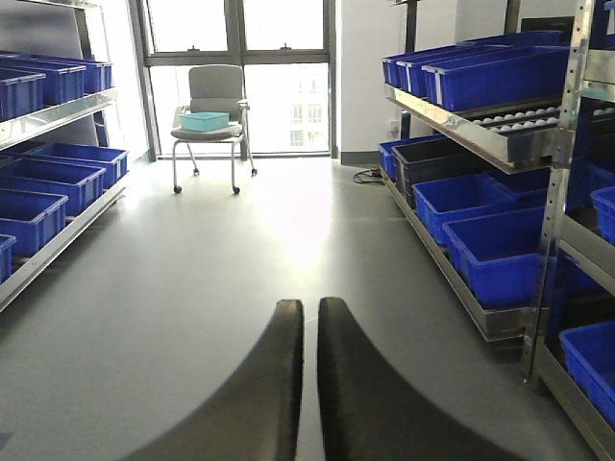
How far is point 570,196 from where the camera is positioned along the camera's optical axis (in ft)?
3.988

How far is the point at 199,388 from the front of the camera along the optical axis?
58.87 inches

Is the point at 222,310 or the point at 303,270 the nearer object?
the point at 222,310

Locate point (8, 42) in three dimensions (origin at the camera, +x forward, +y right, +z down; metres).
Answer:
(2.889, -1.825, -1.058)

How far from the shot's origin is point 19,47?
9.587 feet

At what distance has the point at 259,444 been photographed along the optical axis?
61 millimetres

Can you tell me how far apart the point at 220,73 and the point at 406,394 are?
3.897 metres

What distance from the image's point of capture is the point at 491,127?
1.477 meters

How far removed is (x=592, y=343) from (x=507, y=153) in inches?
20.73

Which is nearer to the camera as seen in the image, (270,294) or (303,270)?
(270,294)

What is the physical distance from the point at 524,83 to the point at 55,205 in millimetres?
1982

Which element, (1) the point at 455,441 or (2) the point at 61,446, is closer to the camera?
(1) the point at 455,441

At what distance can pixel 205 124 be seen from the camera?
3.472 meters

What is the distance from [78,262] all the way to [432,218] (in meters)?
1.736

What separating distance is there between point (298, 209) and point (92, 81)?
1.391 m

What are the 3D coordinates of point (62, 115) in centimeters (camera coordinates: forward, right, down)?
(229.4, -118.1, -48.5)

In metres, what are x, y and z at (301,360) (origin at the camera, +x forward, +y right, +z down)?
(0.094, -0.001, 0.029)

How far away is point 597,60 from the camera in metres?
1.063

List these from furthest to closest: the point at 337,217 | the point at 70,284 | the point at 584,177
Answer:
the point at 337,217 > the point at 70,284 > the point at 584,177

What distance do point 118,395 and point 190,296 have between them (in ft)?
2.003

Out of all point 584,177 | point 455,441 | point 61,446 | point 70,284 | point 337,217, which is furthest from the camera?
point 337,217

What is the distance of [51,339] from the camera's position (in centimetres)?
177.9

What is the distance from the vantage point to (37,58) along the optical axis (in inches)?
102.83
